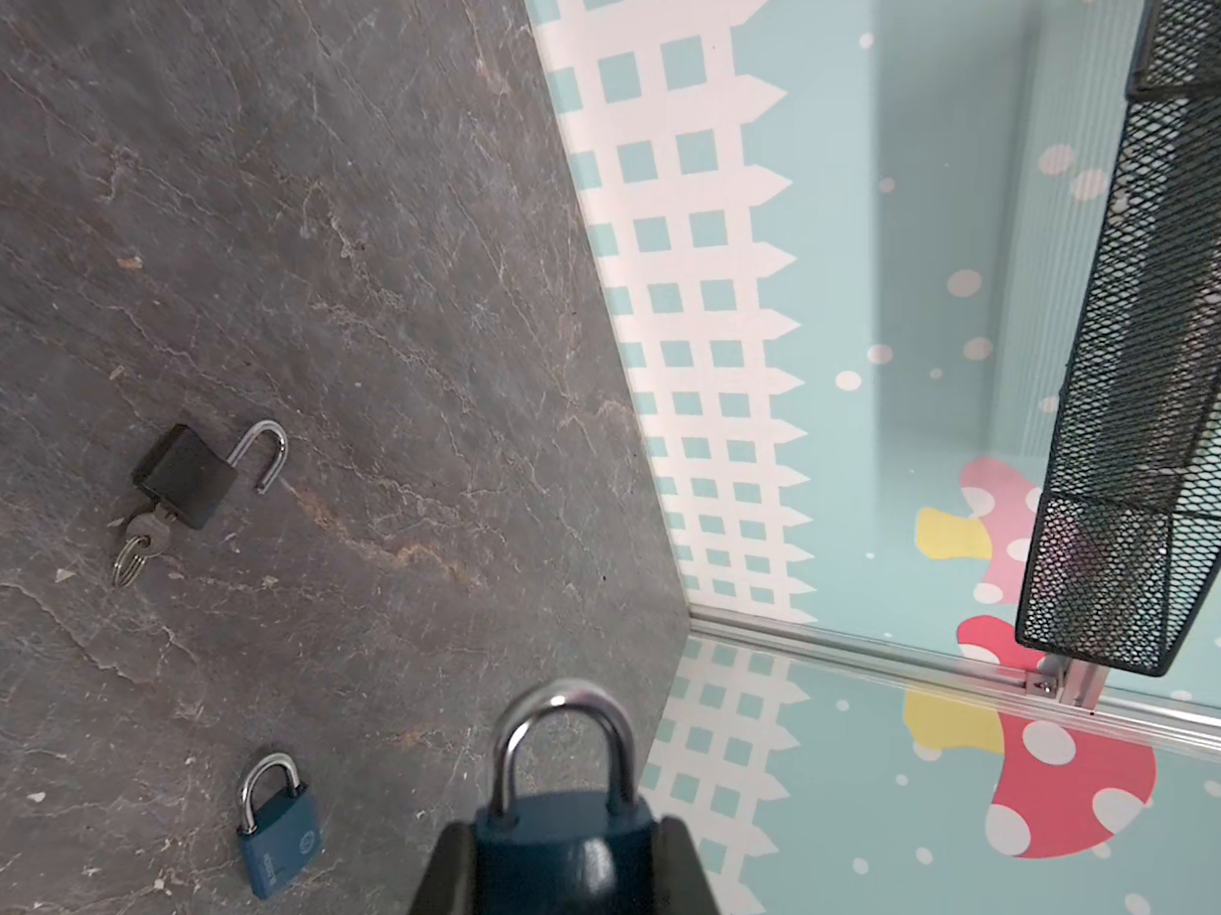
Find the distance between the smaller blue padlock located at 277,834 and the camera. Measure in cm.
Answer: Somewhere near 32.3 centimeters.
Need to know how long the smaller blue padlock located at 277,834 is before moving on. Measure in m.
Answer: My estimate is 0.060 meters.
